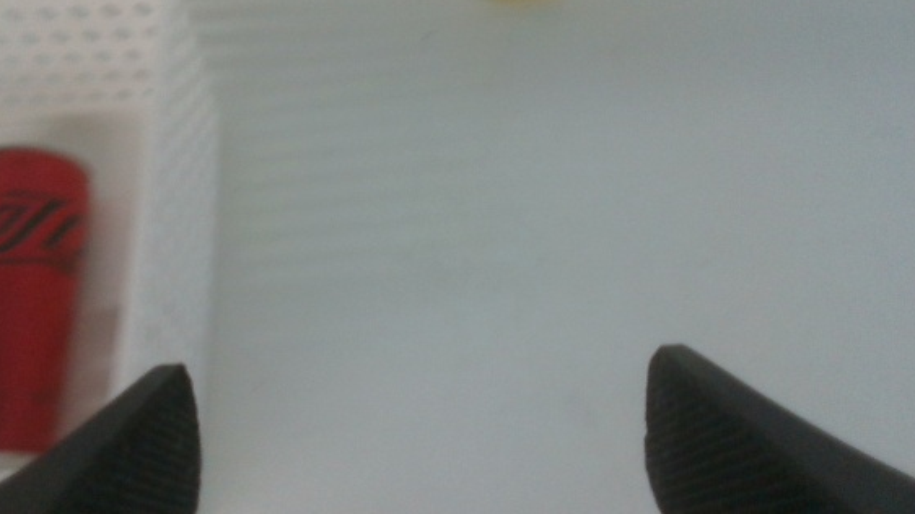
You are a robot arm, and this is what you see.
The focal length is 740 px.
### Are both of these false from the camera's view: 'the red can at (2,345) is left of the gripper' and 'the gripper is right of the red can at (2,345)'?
no

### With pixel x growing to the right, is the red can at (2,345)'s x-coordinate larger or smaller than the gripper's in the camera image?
smaller

